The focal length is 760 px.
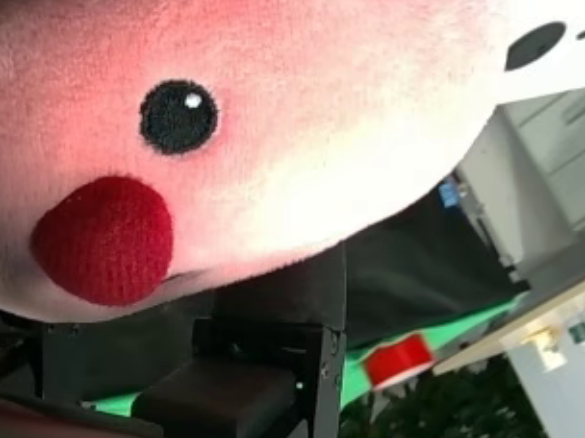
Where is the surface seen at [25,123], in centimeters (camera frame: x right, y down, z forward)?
(-2.7, -1.0, 7.6)

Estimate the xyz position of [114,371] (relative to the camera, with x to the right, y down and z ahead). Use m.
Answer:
(-0.183, 0.157, 0.761)

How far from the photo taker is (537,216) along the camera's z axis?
7.077ft

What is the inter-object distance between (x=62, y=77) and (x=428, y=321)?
96.0cm

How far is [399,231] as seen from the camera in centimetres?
101.1

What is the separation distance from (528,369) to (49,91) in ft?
8.889

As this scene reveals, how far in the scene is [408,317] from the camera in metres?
0.986

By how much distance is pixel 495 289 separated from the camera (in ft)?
3.530

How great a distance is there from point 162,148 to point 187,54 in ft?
0.034

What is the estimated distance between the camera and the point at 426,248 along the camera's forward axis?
103.0 cm

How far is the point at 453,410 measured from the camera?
4.816 metres

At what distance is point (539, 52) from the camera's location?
617mm

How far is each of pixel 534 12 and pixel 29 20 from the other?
0.531m

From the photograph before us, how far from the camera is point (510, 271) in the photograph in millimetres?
1117

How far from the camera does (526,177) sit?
217.5cm

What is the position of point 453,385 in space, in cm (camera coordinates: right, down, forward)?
(101.3, 106.2, 484.9)
